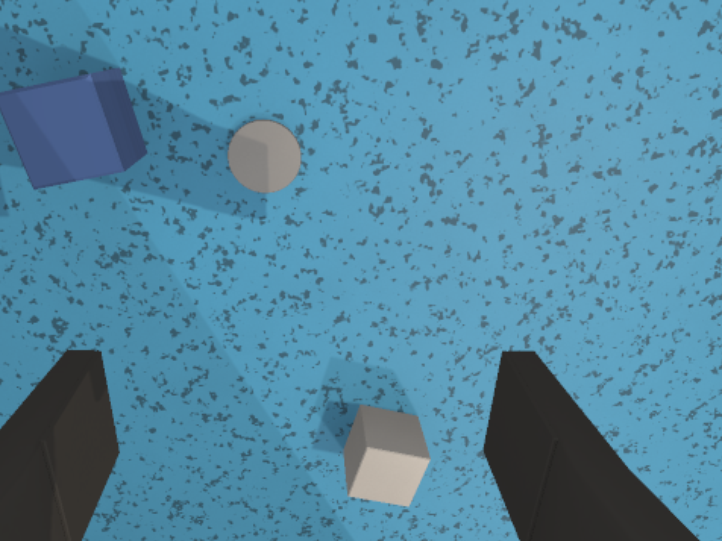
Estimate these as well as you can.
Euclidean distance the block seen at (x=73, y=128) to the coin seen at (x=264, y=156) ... 5.5 cm
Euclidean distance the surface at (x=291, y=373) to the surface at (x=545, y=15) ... 14.8 cm
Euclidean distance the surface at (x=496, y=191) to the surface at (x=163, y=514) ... 19.4 cm
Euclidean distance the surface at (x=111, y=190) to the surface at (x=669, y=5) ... 18.1 cm
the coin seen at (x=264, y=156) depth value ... 16.8 cm
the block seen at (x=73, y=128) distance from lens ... 13.5 cm
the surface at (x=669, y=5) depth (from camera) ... 16.4 cm
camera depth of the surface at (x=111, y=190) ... 16.9 cm
